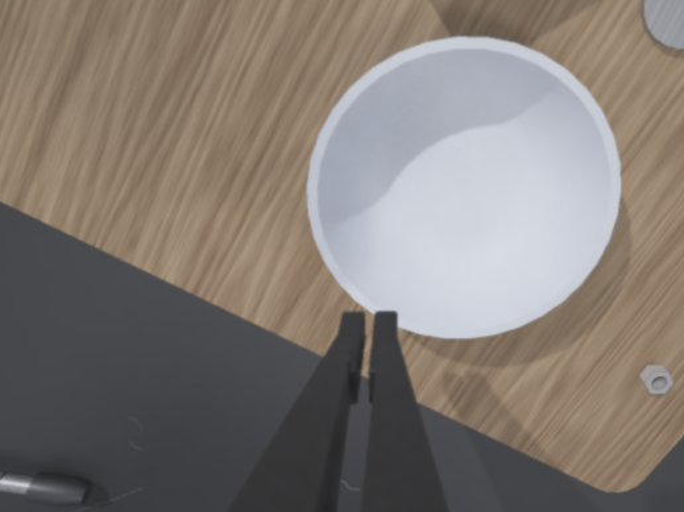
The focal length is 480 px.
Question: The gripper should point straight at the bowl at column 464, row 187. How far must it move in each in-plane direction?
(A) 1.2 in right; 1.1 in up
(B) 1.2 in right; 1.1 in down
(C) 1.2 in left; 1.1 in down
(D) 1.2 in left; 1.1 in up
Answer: (A)

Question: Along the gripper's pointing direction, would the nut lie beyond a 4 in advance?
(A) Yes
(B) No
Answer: (B)

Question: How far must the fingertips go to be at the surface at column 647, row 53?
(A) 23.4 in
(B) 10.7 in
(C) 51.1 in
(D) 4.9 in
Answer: (D)

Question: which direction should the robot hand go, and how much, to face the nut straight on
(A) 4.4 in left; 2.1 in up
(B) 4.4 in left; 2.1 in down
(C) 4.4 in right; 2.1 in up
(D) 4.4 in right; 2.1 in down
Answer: (D)

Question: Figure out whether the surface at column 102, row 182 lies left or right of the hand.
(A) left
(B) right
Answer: (A)

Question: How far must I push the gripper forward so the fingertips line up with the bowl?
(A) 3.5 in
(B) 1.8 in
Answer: (B)

